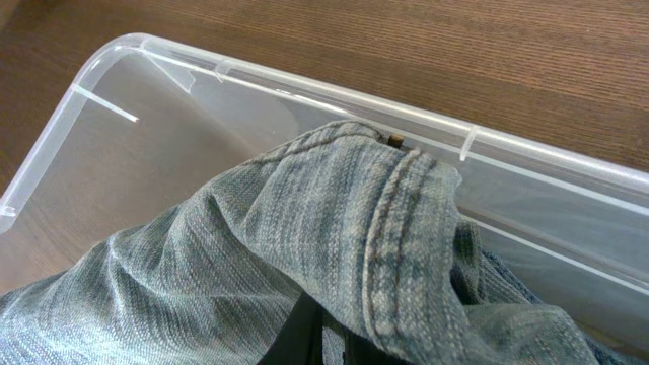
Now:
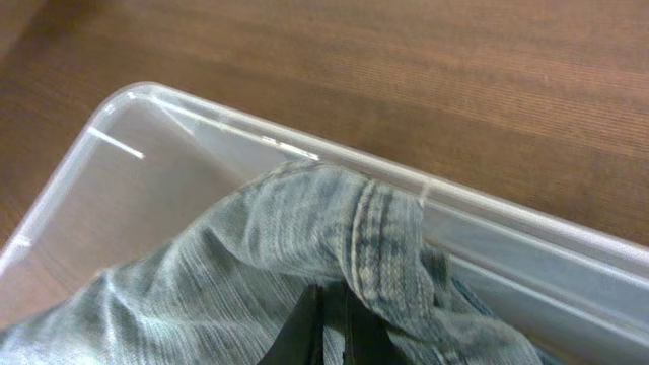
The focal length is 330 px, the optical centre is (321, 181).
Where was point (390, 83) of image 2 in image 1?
[409, 43]
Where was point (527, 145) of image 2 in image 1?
[564, 109]
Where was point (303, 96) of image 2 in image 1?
[313, 60]
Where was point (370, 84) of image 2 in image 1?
[386, 45]
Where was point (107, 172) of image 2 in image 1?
[97, 137]
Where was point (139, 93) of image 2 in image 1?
[128, 46]
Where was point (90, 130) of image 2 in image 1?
[76, 89]
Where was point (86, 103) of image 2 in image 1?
hidden
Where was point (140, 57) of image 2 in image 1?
[139, 23]
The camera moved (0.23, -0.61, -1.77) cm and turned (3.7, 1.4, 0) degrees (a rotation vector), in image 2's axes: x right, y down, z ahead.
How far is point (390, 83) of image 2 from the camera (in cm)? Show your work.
Same point in image 1: (409, 43)
Lens distortion: small
Corrected for the turn = (409, 43) rotated by (-3.7, -1.4, 0) degrees = (398, 68)
Parallax in y = 68 - 83 = -15 px
Pixels from centre = 68 - 181 = -113 px
Depth = (focal length · move down - pixels from centre · move ahead) / parallax = (330 · (-0.61) - (-113) · (-1.77)) / (-15) = (-201.3 - 200.01) / (-15) = -401.31 / (-15) = 26.8 cm
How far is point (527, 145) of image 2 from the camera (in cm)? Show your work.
Same point in image 1: (564, 109)
Lens distortion: small
Corrected for the turn = (564, 109) rotated by (-3.7, -1.4, 0) degrees = (549, 132)
Parallax in x = 549 - 527 = 22 px
Pixels from centre = 549 - 321 = 228 px
Depth = (focal length · move right - pixels from centre · move ahead) / parallax = (330 · 0.23 - 228 · (-1.77)) / 22 = (75.9 - (-403.56)) / 22 = 479.46 / 22 = 21.8 cm
